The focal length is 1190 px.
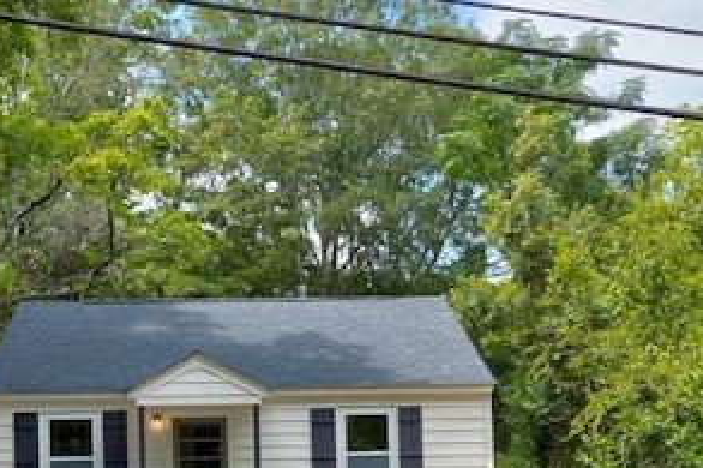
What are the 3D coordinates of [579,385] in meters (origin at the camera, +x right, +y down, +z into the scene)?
(5.18, 3.47, 27.58)

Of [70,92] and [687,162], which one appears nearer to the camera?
[687,162]

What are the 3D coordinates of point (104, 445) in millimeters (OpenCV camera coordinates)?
(-3533, 3014, 16641)

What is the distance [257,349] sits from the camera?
59.5ft

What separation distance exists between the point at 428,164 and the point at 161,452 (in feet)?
76.8

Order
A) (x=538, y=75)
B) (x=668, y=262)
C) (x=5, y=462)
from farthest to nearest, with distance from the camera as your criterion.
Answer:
(x=538, y=75) > (x=668, y=262) > (x=5, y=462)

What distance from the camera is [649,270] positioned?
2159 cm

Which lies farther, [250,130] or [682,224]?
[250,130]

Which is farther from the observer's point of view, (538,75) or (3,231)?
(538,75)

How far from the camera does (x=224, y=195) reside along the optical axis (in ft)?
120

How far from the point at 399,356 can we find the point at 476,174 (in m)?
18.0

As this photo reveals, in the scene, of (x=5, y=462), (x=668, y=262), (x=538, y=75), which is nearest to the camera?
(x=5, y=462)

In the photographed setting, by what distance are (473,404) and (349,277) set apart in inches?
842

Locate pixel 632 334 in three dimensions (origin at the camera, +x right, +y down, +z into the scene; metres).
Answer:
(4.92, 1.80, 21.44)

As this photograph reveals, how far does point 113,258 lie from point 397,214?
11.8 meters

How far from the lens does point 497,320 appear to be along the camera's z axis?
2968 centimetres

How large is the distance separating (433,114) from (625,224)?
16.6m

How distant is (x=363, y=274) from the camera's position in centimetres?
3835

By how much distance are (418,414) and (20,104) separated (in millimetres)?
15433

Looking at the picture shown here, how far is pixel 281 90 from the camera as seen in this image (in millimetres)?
39231

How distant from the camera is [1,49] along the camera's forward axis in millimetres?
17686

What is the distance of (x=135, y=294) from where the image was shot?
1128 inches

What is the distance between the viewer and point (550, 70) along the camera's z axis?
117ft
